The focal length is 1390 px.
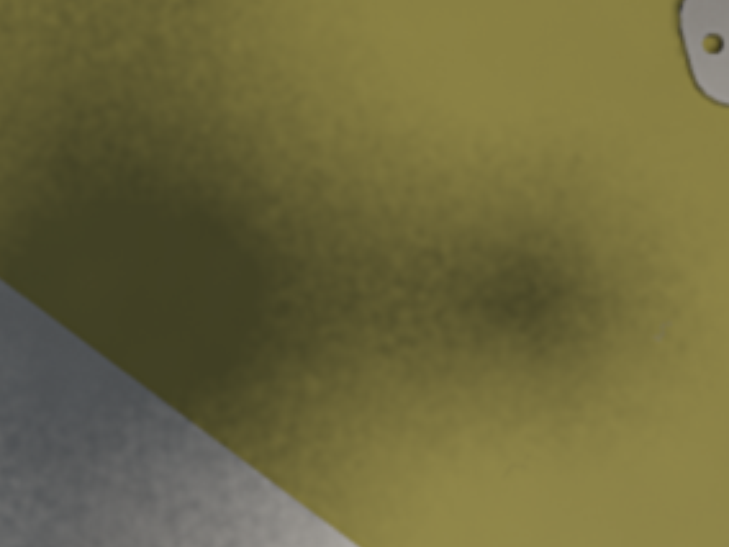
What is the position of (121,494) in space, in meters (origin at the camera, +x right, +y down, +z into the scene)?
(-0.044, 0.040, 0.256)

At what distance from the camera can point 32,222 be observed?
0.26 meters

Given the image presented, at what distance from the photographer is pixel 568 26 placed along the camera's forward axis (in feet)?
0.85

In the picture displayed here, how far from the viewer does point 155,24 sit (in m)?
0.26

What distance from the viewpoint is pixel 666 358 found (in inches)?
9.99

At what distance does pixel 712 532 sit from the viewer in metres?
0.25

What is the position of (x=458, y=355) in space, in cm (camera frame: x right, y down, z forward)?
(1.7, 1.5, 25.5)

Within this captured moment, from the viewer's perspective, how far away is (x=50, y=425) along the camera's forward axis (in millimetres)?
257

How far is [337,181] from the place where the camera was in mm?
258

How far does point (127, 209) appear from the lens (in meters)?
0.26

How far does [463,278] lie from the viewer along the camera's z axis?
256mm
